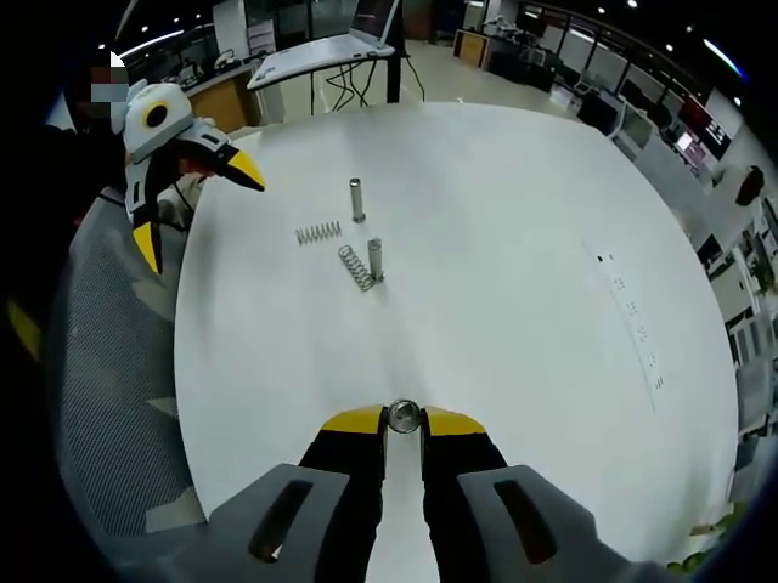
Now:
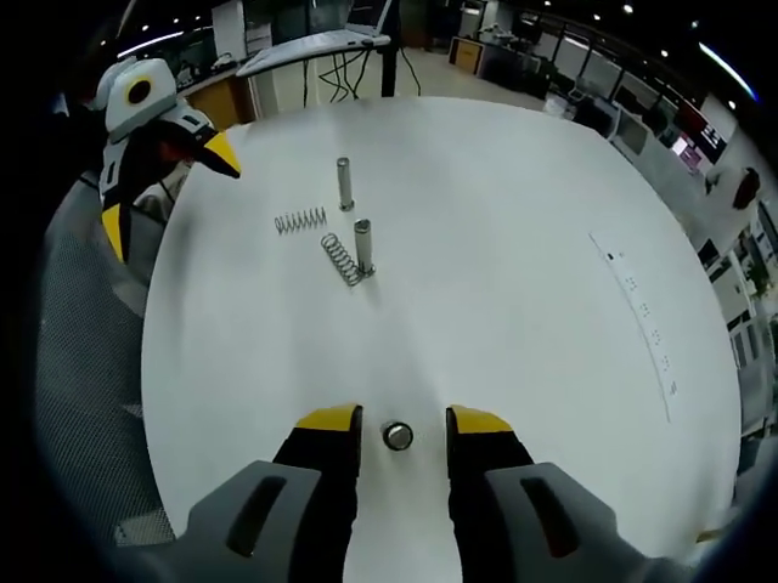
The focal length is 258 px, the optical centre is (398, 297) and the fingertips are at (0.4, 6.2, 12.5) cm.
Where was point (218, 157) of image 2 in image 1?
[242, 172]
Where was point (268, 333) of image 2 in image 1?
[293, 335]
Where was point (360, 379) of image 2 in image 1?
[373, 379]
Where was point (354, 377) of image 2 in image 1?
[368, 377]
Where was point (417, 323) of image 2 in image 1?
[420, 325]
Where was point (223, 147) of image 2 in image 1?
[245, 163]
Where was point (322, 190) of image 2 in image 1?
[335, 201]
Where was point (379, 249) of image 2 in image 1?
[388, 259]
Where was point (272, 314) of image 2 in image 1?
[296, 318]
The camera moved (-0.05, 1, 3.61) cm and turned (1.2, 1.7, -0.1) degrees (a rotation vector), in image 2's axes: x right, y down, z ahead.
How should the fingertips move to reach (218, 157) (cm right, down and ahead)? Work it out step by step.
Match in image 1: (242, 172)
Lens distortion: too large to triangulate
Depth ~ 14.8 cm
Right of the camera ~ -14.7 cm
Down from the camera ~ -11.4 cm
From the fingertips = (right, down, depth) - fingertips = (-14.7, -11.4, 14.8) - (0.4, 6.2, 12.5) = (-15.1, -17.6, 2.3) cm
If I closed now, would that point be between the fingertips? no
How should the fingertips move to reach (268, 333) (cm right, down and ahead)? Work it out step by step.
Match in image 1: (293, 335)
Lens distortion: too large to triangulate
Depth ~ 19.1 cm
Right of the camera ~ -10.7 cm
Down from the camera ~ 2.9 cm
From the fingertips = (right, down, depth) - fingertips = (-10.7, 2.9, 19.1) - (0.4, 6.2, 12.5) = (-11.1, -3.3, 6.6) cm
If I closed now, would that point be between the fingertips? no
